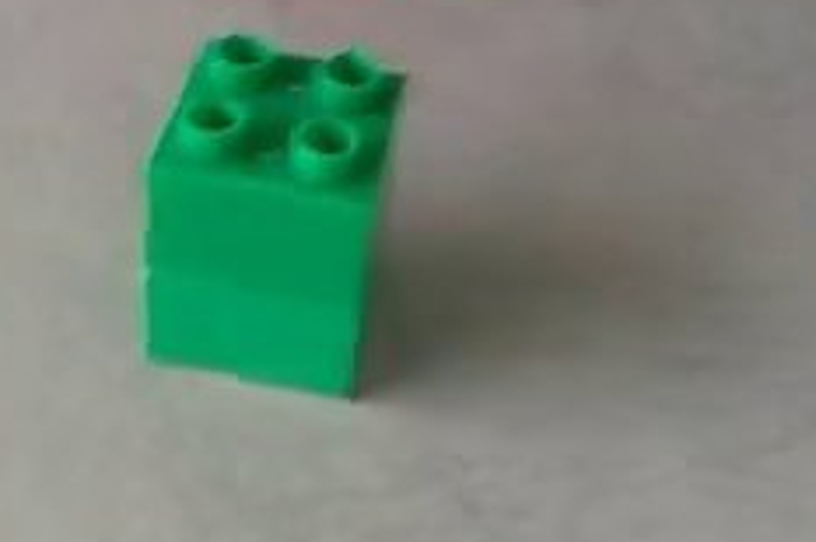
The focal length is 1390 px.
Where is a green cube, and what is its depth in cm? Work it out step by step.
Location: (264, 176)
Endpoints: (235, 373), (288, 52)
Span in the image = sqrt((288 - 235)^2 + (373 - 52)^2) = 325 px
True span ≈ 4.9 cm
Distance from the camera = focal length * true span / span in the image = 1390 * 4.9 / 325 = 21.0 cm
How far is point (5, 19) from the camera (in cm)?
27.7
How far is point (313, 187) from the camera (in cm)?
19.0
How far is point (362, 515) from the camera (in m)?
0.188
